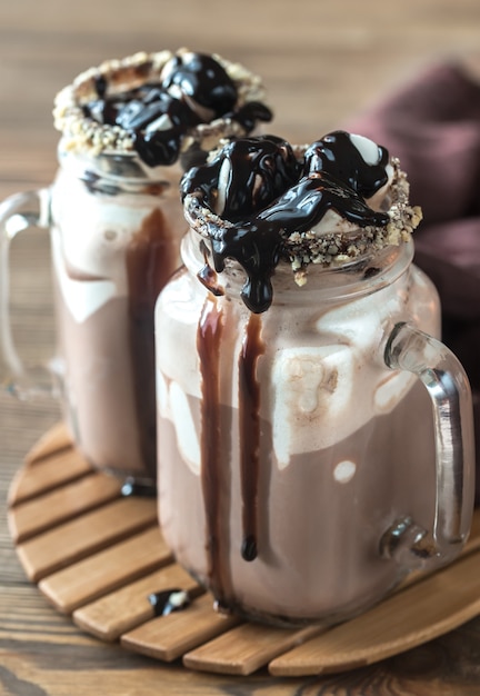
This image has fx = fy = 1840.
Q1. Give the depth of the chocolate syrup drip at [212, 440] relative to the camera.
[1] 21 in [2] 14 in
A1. 1

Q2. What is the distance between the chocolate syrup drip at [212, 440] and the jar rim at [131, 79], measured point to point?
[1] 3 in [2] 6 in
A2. 2

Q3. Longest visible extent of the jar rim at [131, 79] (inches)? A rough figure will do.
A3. 3 in.

